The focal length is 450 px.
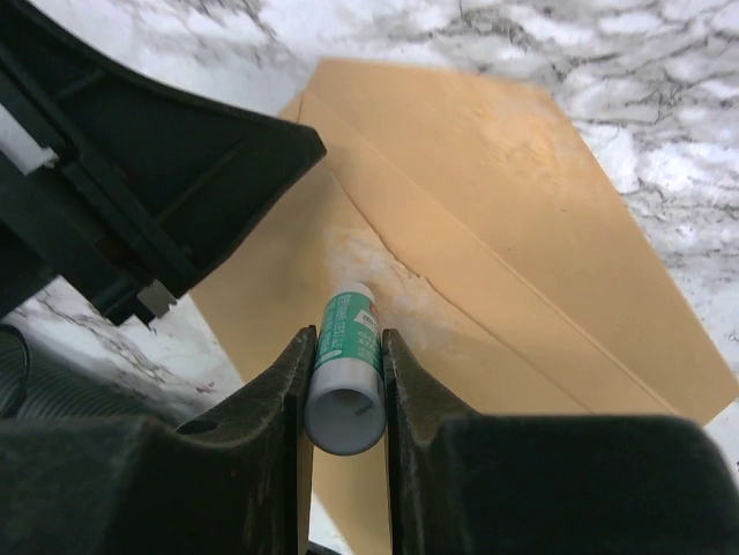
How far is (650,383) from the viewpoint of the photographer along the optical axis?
215mm

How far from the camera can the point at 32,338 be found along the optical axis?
0.31 metres

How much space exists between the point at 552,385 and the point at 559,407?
0.01 m

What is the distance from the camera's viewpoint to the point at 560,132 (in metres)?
0.21

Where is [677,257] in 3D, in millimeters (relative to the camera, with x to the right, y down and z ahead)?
(140, -11, 206)

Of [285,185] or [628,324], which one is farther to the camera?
[628,324]

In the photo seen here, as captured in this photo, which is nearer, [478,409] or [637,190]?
[637,190]

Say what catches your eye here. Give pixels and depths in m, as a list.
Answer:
- glue stick (346, 377): 0.109 m
- envelope (520, 208): 0.215 m

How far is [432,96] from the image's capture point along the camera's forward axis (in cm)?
21.9

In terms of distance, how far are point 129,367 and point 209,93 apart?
0.18m

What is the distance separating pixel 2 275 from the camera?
0.12 m

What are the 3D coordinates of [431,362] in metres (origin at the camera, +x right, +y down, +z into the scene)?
(0.030, 0.042, 0.231)

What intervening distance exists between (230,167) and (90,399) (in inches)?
7.93

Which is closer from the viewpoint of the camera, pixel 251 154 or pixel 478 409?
pixel 251 154

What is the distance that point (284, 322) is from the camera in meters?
0.25

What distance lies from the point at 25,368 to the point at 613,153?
1.166 feet

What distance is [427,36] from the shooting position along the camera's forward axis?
0.21 meters

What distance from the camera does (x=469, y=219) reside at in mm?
222
